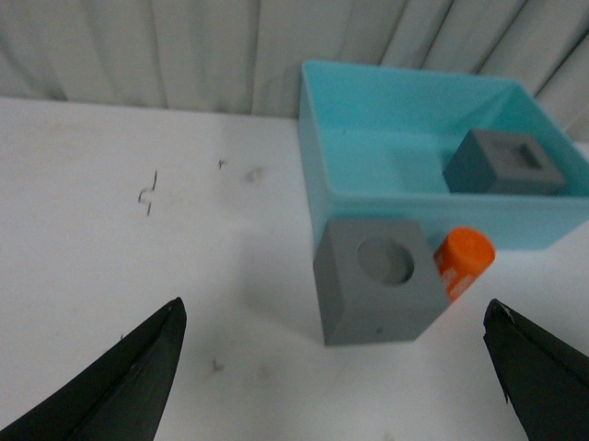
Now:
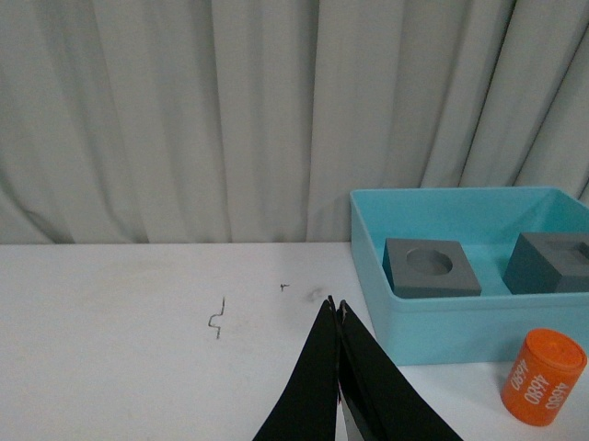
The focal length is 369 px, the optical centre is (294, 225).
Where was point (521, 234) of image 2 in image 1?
[470, 130]
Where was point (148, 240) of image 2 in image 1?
[66, 97]
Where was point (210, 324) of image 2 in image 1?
[140, 199]
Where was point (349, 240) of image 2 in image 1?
[297, 118]
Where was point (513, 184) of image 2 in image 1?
[477, 73]
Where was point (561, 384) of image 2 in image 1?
[468, 276]
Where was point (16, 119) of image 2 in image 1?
out of view
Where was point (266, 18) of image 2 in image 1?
out of view
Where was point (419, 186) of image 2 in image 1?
[379, 62]
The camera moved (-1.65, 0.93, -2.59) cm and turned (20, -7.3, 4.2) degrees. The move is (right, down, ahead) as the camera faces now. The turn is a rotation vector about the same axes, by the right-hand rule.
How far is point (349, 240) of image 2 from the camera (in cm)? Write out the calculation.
Match in image 1: (297, 118)
Lens distortion: small
Corrected for the turn = (297, 118) rotated by (-20, 7.3, -4.2) degrees = (341, 248)
Disparity in x = 341 - 349 = -8 px, too small to triangulate
Depth ~ 59.9 cm
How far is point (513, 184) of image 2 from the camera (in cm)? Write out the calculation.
Match in image 1: (477, 73)
Lens distortion: small
Corrected for the turn = (477, 73) rotated by (-20, 7.3, -4.2) degrees = (514, 190)
Disparity in y = 190 - 184 = 6 px, too small to triangulate
Depth ~ 55.8 cm
